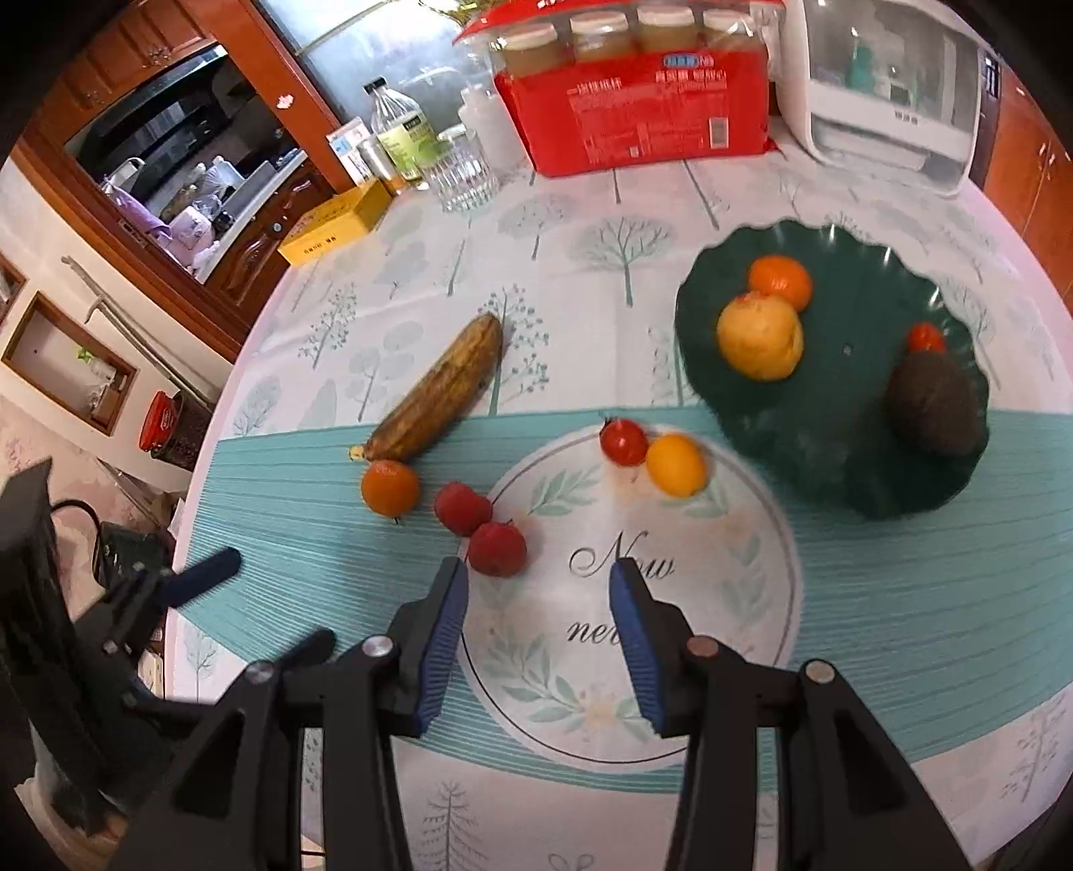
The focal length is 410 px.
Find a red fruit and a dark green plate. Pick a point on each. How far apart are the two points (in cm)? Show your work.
Red fruit: at (460, 509), depth ≈ 23.1 cm
Dark green plate: at (817, 427), depth ≈ 20.3 cm
Difference in the image plane ≈ 21.7 cm
Depth difference = 23.1 − 20.3 = 2.8 cm
Total distance = √(difference in the image plane² + depth difference²) = √(21.7² + 2.8²) = 21.9 cm
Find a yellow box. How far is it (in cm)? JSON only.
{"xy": [352, 213], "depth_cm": 45.2}
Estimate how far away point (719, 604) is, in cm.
19.3
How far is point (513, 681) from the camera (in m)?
0.210
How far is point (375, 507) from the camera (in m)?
0.252
